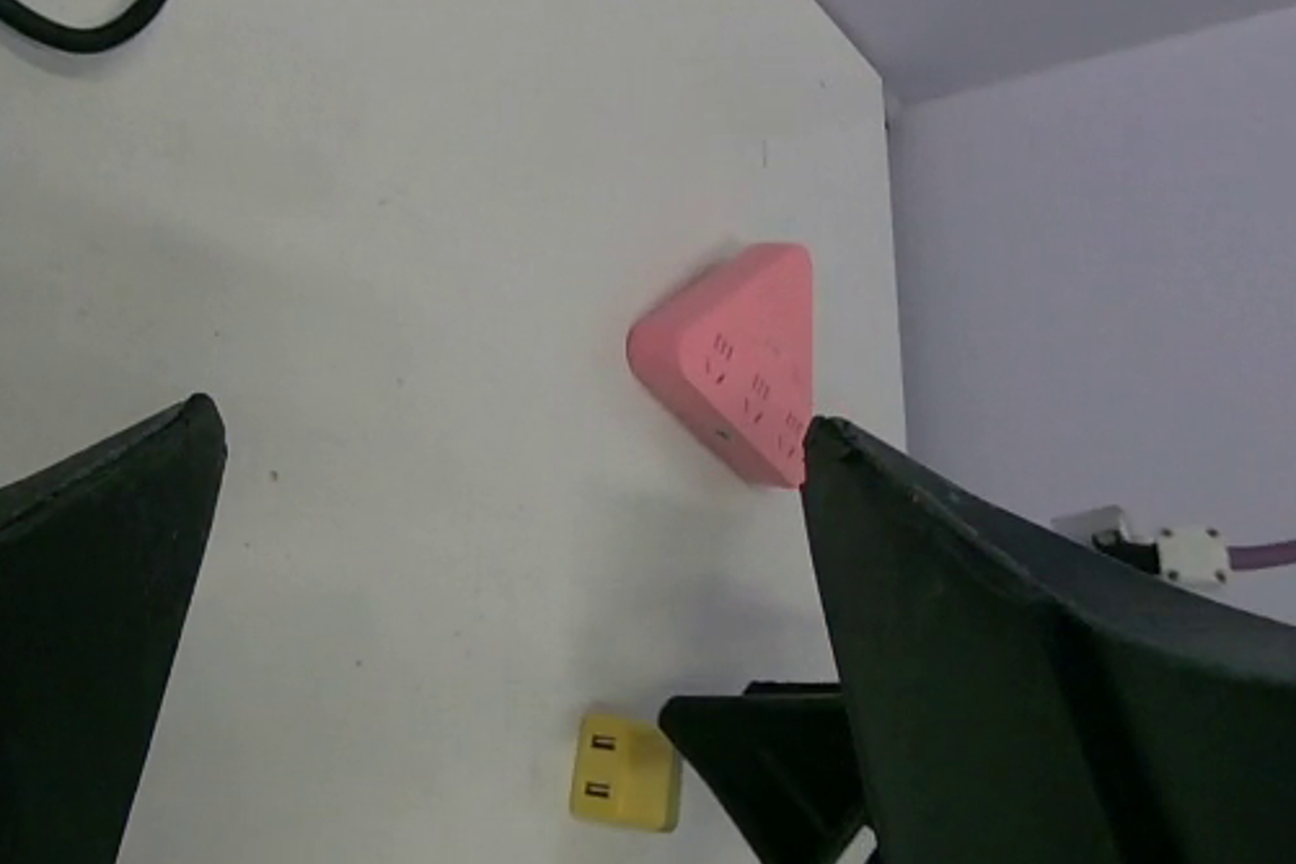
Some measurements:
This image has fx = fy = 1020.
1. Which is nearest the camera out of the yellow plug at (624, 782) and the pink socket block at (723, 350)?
Should be the yellow plug.
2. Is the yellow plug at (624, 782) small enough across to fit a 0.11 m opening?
yes
